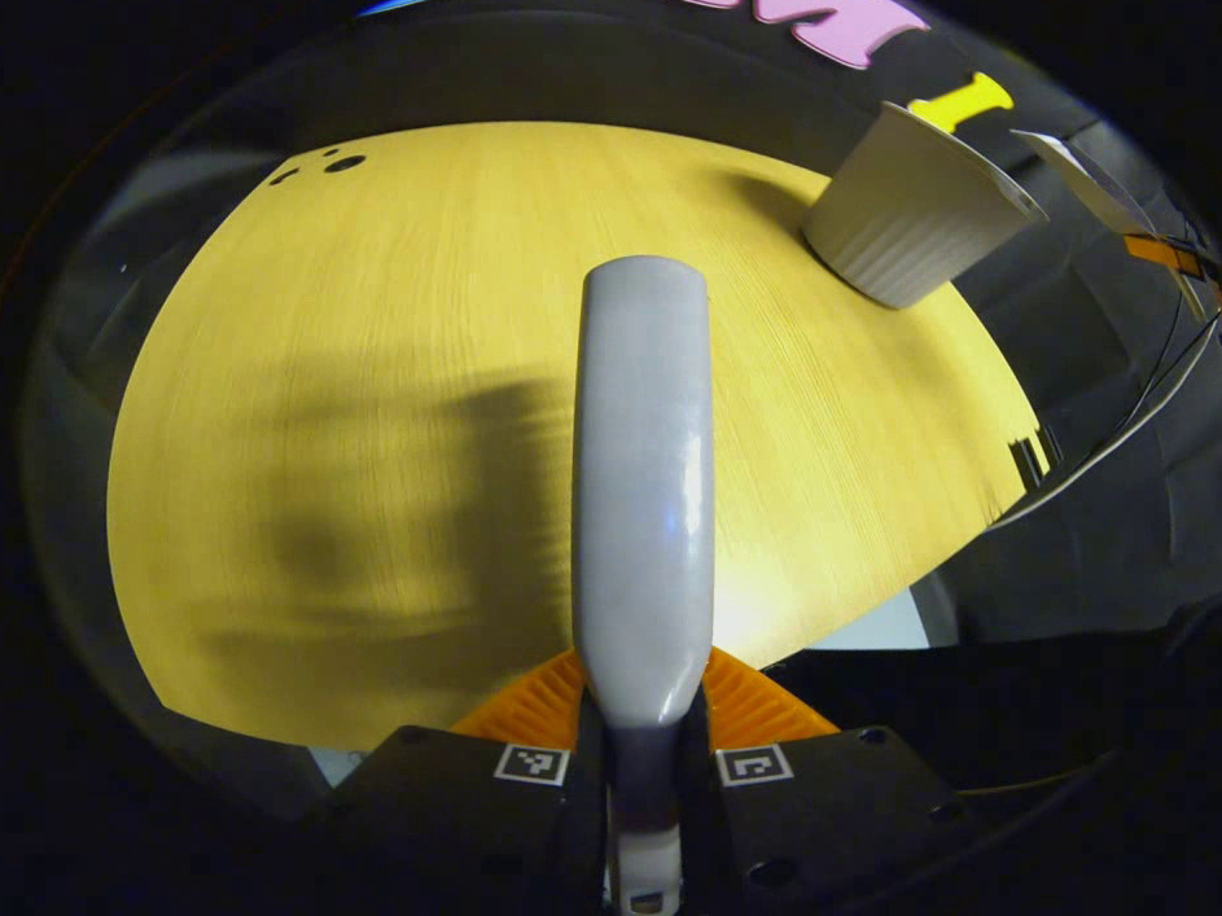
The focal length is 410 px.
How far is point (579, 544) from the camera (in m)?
0.10
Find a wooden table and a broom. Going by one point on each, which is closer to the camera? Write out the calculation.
Wooden table: at (362, 411), depth ≈ 17.5 cm
Broom: at (643, 477), depth ≈ 9.9 cm
Depths: 9.9 < 17.5
Closer: broom
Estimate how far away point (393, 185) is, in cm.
22.5
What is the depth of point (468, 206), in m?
0.24
